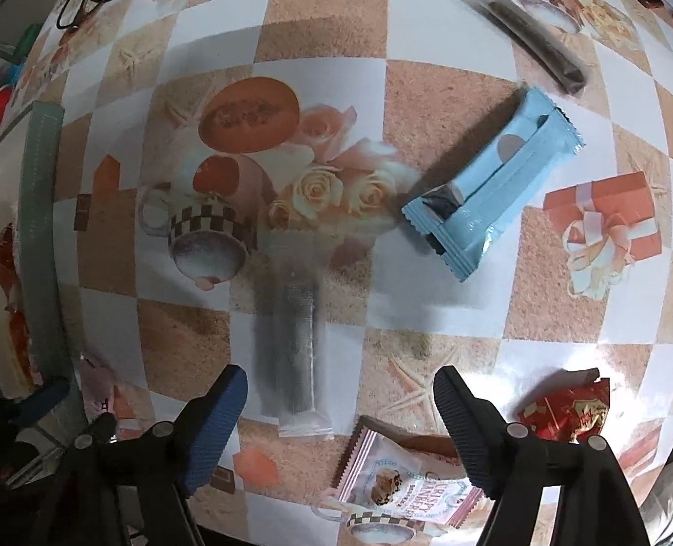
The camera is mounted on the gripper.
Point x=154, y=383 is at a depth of 7.4 inches.
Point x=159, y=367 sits 7.3 inches from the camera.
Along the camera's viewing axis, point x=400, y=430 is 6.4 inches out.
